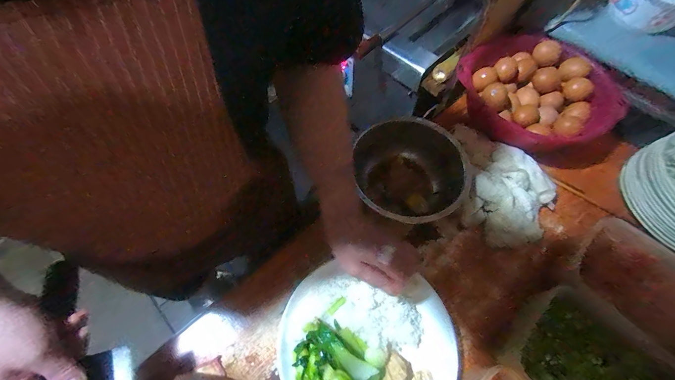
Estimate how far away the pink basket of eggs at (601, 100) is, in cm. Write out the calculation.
Opposite edges: (459, 61), (611, 130)
Physical size ≈ 33.6 cm
Size in pixels = sqrt((611 - 459)^2 + (130 - 61)^2) = 167 px
Focal length ≈ 280 px
Depth = focal length * physical size / size in pixels = 280 * 33.6 / 167 = 56.3 cm
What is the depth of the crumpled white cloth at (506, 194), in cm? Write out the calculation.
Opposite edges: (502, 143), (502, 247)
Physical size ≈ 18.8 cm
Size in pixels = 247 - 143 = 104 px
Depth = focal length * physical size / size in pixels = 280 * 18.8 / 104 = 50.6 cm
